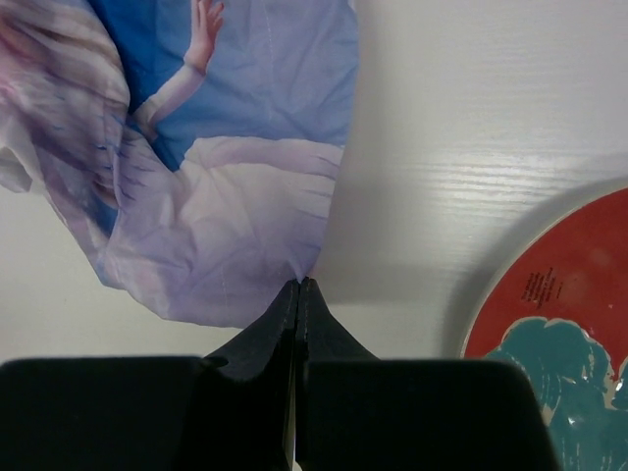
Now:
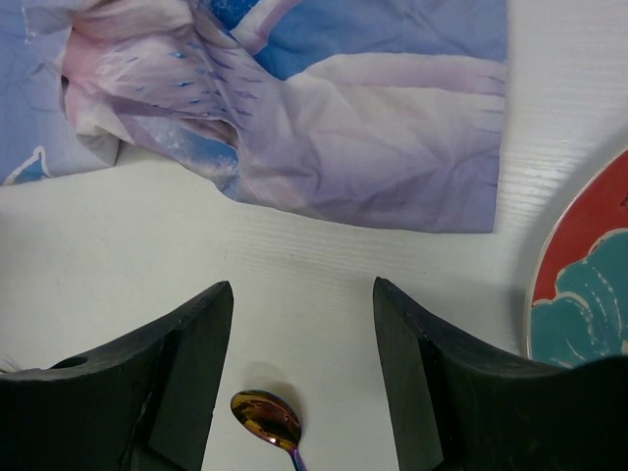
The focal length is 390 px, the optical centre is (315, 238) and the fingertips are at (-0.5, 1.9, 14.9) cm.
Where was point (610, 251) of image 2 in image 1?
[518, 341]
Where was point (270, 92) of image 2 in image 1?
[159, 180]
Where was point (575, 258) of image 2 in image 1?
[492, 346]
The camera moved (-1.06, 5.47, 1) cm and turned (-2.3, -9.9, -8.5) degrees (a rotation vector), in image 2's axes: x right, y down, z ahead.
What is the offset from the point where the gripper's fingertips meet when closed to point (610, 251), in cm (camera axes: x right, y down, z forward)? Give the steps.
Match in image 1: (518, 341)
Lens distortion: small
Without the rotation = (518, 341) rotated by (2.3, 9.9, 8.5) degrees = (591, 372)
Disparity in y = 372 - 251 = 121 px
Pixels from centre = 372 - 238 = 134 px
Depth = (focal length · move down - pixels from centre · move ahead) / disparity = (390 · 5.47 - 134 · 1) / 121 = (2133.3 - 134) / 121 = 1999.3 / 121 = 16.5 cm
Right of the camera ≈ 12.7 cm
Down from the camera ≈ 0.6 cm
From the fingertips = (right, down, depth) - fingertips = (12.7, 0.6, 16.5) - (-0.5, 1.9, 14.9) = (13.2, -1.3, 1.6) cm
Would the fingertips close on that exact spot? no
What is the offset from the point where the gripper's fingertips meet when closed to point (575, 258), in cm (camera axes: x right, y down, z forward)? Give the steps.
Match in image 1: (492, 346)
Lens distortion: small
Without the rotation = (492, 346) rotated by (2.3, 9.9, 8.5) degrees = (559, 371)
Disparity in y = 371 - 258 = 113 px
Pixels from centre = 371 - 238 = 133 px
Depth = (focal length · move down - pixels from centre · move ahead) / disparity = (390 · 5.47 - 133 · 1) / 113 = (2133.3 - 133) / 113 = 2000.3 / 113 = 17.7 cm
Right of the camera ≈ 12.0 cm
Down from the camera ≈ 0.9 cm
From the fingertips = (right, down, depth) - fingertips = (12.0, 0.9, 17.7) - (-0.5, 1.9, 14.9) = (12.5, -1.0, 2.8) cm
Would the fingertips close on that exact spot? no
